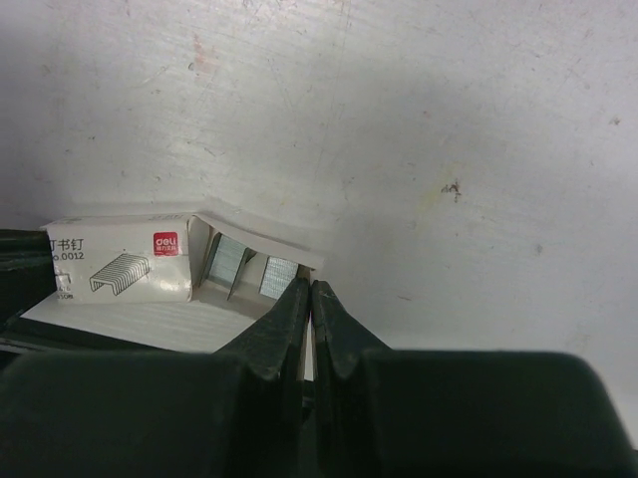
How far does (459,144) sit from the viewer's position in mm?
141

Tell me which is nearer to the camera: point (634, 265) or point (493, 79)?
point (493, 79)

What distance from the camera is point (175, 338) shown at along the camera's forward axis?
175mm

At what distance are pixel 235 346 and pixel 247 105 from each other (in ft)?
0.284

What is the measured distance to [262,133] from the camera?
0.139m

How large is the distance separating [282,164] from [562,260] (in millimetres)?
121

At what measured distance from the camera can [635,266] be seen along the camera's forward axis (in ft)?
0.532

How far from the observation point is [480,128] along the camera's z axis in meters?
0.139

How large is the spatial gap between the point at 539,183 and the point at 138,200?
0.500 ft

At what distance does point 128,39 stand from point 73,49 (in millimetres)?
19

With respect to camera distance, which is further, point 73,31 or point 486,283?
point 486,283

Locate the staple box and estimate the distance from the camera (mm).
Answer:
(120,261), 138 mm

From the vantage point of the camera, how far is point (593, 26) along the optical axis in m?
0.126

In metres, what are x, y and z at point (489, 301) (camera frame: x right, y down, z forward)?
(0.075, 0.027, 0.169)

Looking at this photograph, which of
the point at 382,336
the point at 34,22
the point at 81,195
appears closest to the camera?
the point at 34,22

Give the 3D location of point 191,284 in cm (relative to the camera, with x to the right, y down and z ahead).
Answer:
(-4.5, 1.7, 14.1)

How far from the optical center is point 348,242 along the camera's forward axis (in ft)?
0.514

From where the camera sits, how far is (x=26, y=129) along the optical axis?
0.137 meters
